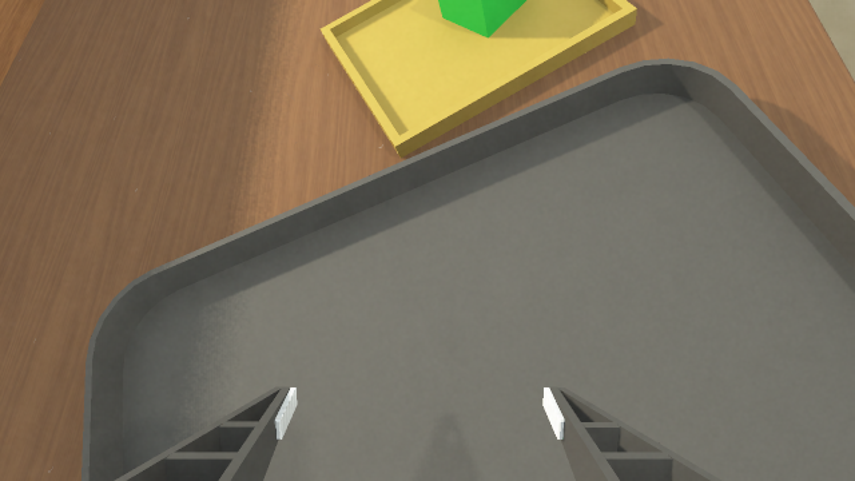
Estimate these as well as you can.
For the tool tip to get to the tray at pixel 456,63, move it 0.8 inches to the right, 3.9 inches up and 7.7 inches forward.
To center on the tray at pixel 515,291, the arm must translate right.
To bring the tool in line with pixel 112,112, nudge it left.
